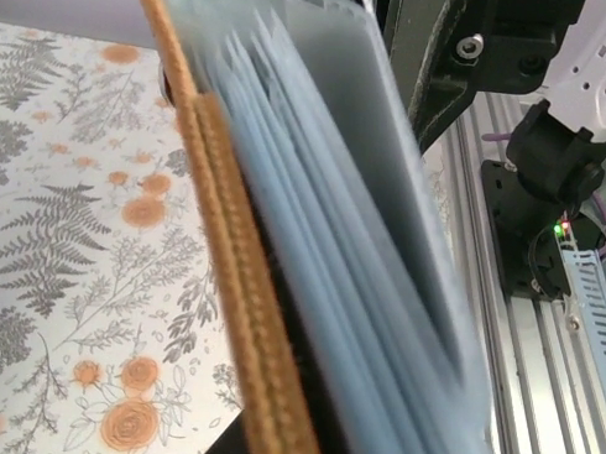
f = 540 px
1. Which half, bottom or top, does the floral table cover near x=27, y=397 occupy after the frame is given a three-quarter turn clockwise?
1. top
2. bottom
2.
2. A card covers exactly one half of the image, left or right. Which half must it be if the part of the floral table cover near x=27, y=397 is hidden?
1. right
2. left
2.
